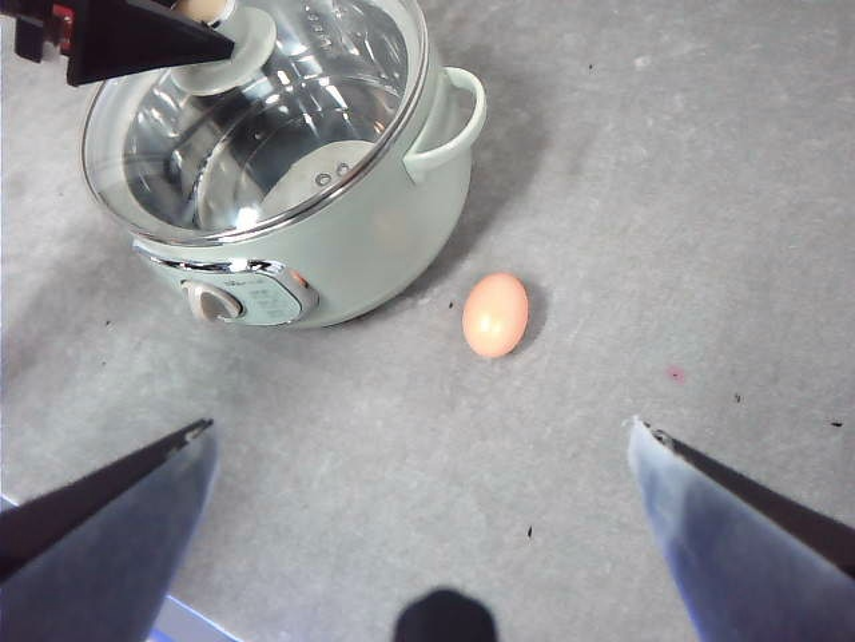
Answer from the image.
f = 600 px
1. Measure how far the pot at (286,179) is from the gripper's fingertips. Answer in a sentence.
The Euclidean distance from the gripper fingertips to the pot at (286,179) is 42.6 cm.
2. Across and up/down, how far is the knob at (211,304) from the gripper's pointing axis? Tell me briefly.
Go 14.6 cm to the left and 6.0 cm down.
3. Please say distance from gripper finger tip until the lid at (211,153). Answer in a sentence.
From the end effector fingertips to the lid at (211,153) it is 42.7 cm.
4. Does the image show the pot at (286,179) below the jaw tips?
No.
